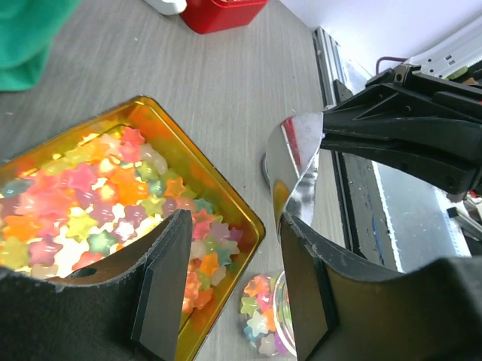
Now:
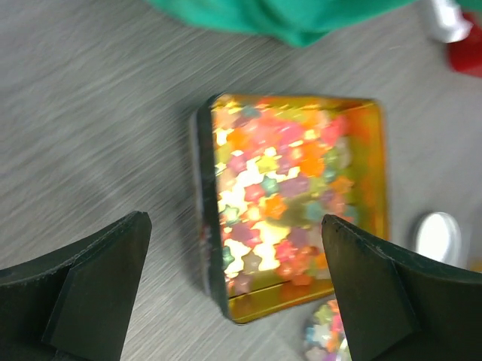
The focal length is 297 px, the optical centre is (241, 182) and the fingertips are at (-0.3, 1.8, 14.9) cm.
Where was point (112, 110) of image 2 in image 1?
out of view
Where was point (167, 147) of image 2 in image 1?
out of view
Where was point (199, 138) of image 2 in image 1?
out of view
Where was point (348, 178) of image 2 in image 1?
[176, 177]
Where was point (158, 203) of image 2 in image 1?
out of view
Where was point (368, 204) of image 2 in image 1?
[209, 186]
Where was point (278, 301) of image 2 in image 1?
[197, 334]
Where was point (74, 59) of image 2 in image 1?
out of view
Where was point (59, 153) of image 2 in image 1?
out of view
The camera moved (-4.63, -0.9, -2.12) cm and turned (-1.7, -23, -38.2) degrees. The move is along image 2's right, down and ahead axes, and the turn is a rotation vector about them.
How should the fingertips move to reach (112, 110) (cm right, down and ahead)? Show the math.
In image 1: out of view, so can't triangulate
Depth by eye ≈ 22.4 cm
Right of the camera = (x - centre x) · depth / focal length = (112 - 241) · 22.4 / 297 = -9.7 cm
Down from the camera = (y - centre y) · depth / focal length = (110 - 182) · 22.4 / 297 = -5.4 cm
From the fingertips = (right, down, depth) - fingertips = (-9.7, -5.4, 22.4) - (-0.3, 1.8, 14.9) = (-9.4, -7.2, 7.5) cm
Would closing now pinch that exact spot? no
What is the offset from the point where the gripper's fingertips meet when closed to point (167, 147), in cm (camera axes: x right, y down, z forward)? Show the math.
In image 1: out of view, so can't triangulate
Depth by eye ≈ 24.2 cm
Right of the camera = (x - centre x) · depth / focal length = (167 - 241) · 24.2 / 297 = -6.0 cm
Down from the camera = (y - centre y) · depth / focal length = (147 - 182) · 24.2 / 297 = -2.9 cm
From the fingertips = (right, down, depth) - fingertips = (-6.0, -2.9, 24.2) - (-0.3, 1.8, 14.9) = (-5.7, -4.7, 9.3) cm
Would closing now pinch that exact spot? no
